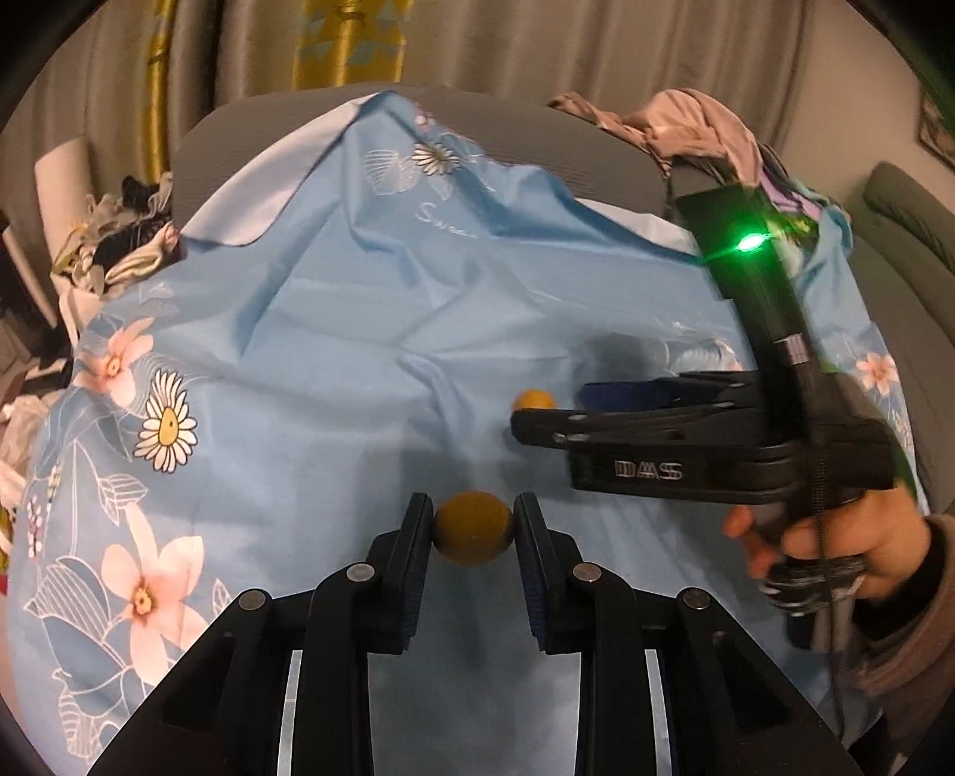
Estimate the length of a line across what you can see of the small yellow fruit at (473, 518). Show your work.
True span ≈ 2.4 cm
Edge pixels: (473, 490), (473, 565)
Span in the image = 565 − 490 = 75 px
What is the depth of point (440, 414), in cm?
19.6
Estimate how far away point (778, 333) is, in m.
0.082
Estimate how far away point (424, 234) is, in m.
0.390
